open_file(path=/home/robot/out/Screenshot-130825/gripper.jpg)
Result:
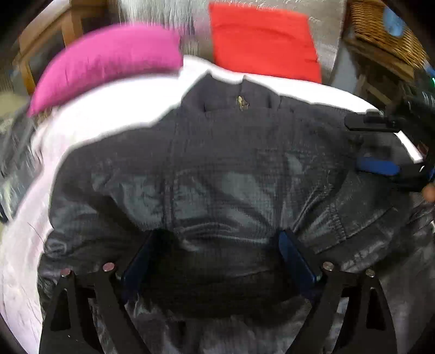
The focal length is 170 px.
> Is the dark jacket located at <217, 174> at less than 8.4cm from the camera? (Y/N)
N.
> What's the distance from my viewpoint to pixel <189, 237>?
Approximately 10.9cm.
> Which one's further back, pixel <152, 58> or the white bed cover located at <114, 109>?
The white bed cover located at <114, 109>.
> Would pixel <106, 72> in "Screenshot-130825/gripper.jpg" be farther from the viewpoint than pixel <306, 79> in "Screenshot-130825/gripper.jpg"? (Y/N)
N.
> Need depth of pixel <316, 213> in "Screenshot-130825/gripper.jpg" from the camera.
Approximately 11.0cm.
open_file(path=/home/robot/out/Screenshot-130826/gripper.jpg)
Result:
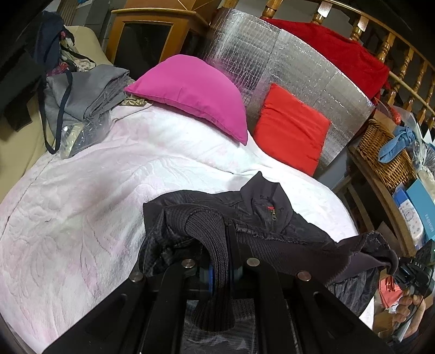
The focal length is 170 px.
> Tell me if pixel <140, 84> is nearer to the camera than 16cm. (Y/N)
N.
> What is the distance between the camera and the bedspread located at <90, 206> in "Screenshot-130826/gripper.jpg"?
Approximately 24.4cm.
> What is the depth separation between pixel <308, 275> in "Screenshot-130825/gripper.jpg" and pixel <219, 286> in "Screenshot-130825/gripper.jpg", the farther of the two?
Approximately 2.7cm.
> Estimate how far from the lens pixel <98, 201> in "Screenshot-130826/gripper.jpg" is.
Approximately 26.0cm.
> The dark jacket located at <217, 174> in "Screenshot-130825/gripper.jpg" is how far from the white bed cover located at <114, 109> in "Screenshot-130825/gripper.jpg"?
Approximately 24.8cm.
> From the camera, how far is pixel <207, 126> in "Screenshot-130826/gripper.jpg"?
Approximately 47.9cm.
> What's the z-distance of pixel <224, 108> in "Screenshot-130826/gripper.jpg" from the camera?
Approximately 43.8cm.
